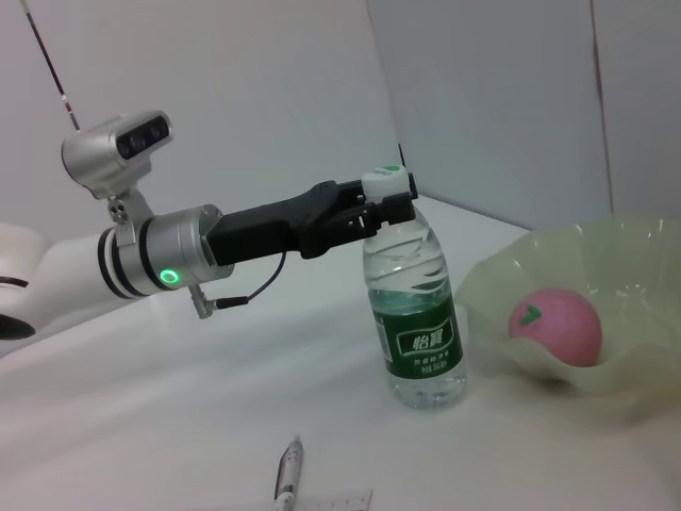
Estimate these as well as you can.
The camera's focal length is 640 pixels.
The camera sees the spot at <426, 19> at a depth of 761 mm.
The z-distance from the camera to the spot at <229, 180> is 861 mm.
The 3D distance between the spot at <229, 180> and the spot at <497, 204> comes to 351 mm.
